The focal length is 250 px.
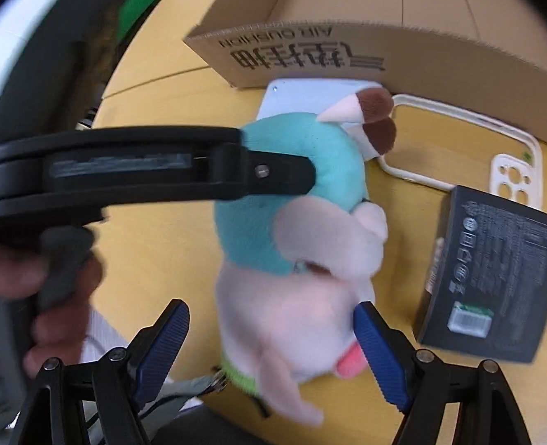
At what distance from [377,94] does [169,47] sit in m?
0.38

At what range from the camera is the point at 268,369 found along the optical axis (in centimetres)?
9.7

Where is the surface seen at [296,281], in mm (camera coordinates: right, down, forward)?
(10, 25, 105)

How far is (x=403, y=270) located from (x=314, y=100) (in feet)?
0.47

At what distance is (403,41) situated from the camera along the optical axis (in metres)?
0.11

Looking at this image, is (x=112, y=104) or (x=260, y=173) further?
(x=112, y=104)

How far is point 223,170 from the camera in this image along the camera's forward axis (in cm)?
7.8

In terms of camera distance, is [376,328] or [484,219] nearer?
[376,328]

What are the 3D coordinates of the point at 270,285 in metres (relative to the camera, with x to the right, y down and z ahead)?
(-0.001, 0.027, 0.107)

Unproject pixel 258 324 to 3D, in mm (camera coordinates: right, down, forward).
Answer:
(-7, 44, 104)

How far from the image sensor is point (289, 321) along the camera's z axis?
0.10 m

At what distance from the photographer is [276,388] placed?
0.304 feet

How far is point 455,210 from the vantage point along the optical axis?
0.12 metres

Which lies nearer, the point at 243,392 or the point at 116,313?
the point at 243,392

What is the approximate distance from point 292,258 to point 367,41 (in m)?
0.14

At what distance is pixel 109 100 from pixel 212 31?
345 mm

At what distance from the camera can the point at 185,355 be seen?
22.7 centimetres

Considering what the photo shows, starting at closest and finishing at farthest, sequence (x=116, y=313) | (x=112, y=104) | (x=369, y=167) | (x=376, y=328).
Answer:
(x=376, y=328) < (x=369, y=167) < (x=116, y=313) < (x=112, y=104)

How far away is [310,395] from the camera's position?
0.17m

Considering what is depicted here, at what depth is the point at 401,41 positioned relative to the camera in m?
0.11

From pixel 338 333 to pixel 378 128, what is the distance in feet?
0.36

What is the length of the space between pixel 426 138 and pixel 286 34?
0.404ft

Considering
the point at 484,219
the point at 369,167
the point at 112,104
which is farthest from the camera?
the point at 112,104
